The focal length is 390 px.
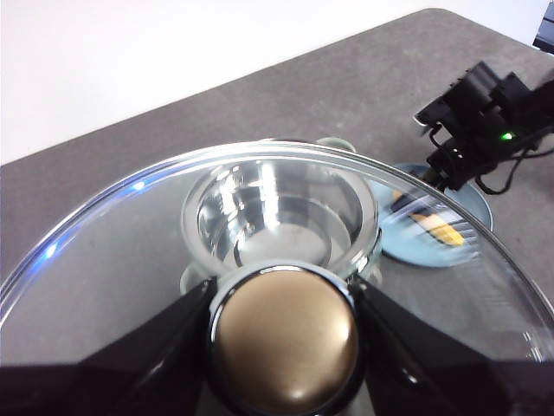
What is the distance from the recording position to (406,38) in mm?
995

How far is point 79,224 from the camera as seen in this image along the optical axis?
0.170 meters

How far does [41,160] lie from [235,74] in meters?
0.446

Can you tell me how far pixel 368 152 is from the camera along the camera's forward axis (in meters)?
0.729

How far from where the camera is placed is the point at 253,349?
0.097 m

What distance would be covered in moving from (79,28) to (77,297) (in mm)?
464

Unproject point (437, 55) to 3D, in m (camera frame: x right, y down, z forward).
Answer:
(0.363, -0.360, 0.932)

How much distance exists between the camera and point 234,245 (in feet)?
0.628

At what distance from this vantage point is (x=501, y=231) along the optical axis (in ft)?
1.951

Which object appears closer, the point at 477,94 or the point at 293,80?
the point at 477,94

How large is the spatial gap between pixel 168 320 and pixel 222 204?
0.101m

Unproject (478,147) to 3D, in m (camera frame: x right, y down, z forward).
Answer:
(0.235, -0.073, 0.477)

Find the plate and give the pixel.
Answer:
(473, 208)

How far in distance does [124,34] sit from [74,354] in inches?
21.83

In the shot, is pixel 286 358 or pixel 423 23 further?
pixel 423 23

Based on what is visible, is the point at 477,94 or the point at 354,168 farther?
the point at 477,94

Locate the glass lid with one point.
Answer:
(104,260)

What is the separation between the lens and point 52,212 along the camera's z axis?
666mm

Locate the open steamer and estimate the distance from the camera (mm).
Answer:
(278, 217), 199 mm

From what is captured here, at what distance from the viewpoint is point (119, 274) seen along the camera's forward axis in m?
0.539
